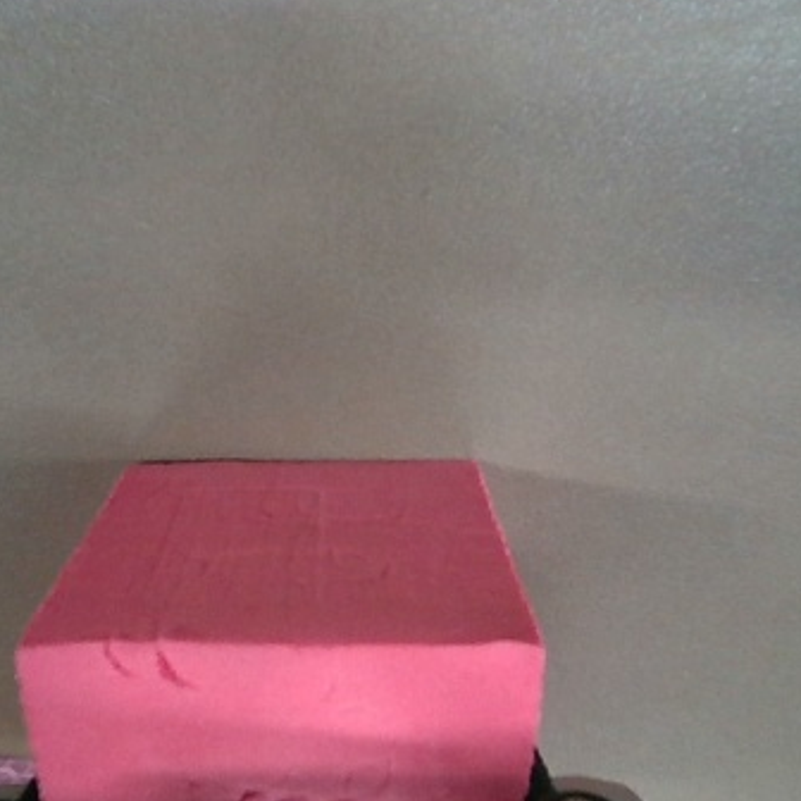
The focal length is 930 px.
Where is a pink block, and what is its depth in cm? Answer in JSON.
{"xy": [280, 659], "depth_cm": 10.6}
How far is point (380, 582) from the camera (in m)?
0.121
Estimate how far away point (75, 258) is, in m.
0.151
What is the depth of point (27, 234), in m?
0.150
